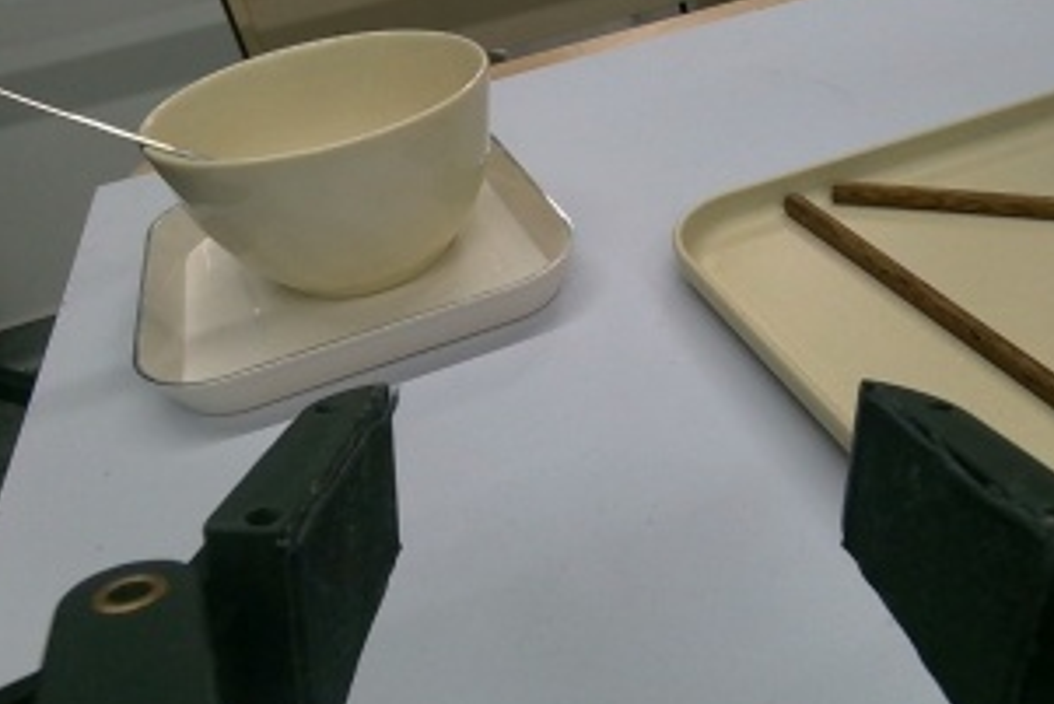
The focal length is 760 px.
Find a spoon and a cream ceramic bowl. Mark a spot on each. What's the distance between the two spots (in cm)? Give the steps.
Spoon: pixel (148, 141), depth ≈ 24.7 cm
Cream ceramic bowl: pixel (302, 215), depth ≈ 23.3 cm
Gap in the image plane ≈ 6.2 cm
Depth gap = 24.7 − 23.3 = 1.4 cm
Total distance = √(gap in the image plane² + depth gap²) = √(6.2² + 1.4²) = 6.4 cm
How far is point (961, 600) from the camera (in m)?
0.08
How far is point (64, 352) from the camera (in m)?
0.29
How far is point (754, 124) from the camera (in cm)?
34.9
